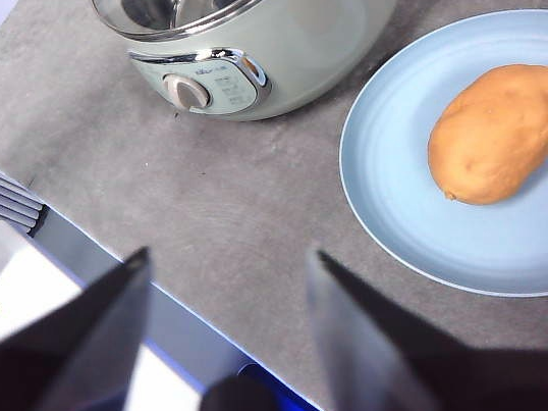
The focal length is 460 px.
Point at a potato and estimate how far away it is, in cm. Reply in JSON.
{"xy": [488, 143], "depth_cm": 26.5}
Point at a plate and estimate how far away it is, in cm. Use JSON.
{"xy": [477, 248], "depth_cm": 29.0}
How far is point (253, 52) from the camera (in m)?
0.321
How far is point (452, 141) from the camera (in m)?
0.277
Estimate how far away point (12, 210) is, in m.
1.582
